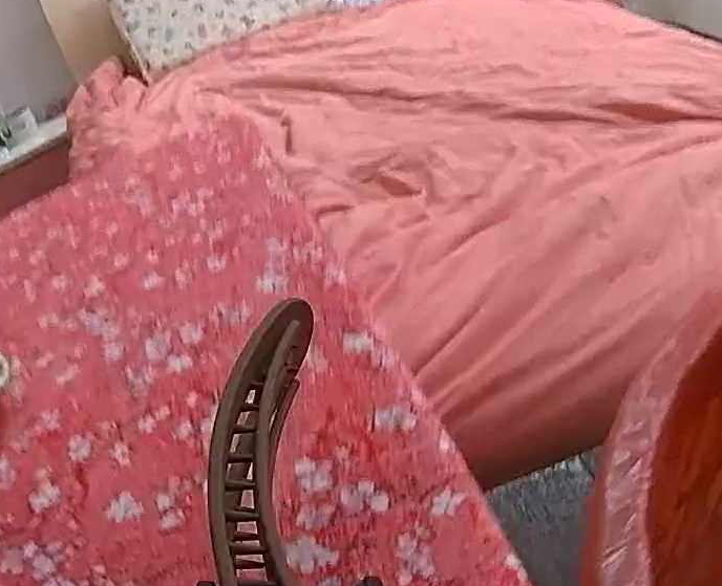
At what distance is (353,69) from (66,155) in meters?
0.924

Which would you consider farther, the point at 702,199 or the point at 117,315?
the point at 702,199

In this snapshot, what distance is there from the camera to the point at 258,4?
183.1cm

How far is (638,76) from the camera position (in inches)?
41.41

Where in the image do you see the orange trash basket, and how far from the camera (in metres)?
(640, 493), 0.153 metres

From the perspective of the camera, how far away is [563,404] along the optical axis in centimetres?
52.7

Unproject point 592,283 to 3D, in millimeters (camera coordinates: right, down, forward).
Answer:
(221, -17, 596)

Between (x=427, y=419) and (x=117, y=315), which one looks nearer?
(x=427, y=419)

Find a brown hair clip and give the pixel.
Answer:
(257, 493)

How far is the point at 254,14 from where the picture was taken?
6.003 feet

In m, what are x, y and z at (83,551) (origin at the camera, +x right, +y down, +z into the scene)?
(-0.082, 0.074, 0.166)

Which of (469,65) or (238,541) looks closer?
(238,541)

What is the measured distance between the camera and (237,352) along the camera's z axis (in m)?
0.226

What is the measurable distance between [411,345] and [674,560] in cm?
34.5

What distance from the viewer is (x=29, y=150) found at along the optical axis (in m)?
1.732

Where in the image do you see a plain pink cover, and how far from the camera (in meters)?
(588, 115), 0.947 meters

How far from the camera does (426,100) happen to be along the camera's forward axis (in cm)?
113.3

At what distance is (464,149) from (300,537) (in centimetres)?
81.3

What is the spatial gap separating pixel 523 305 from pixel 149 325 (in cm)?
41.1

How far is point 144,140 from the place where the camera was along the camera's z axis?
1311mm
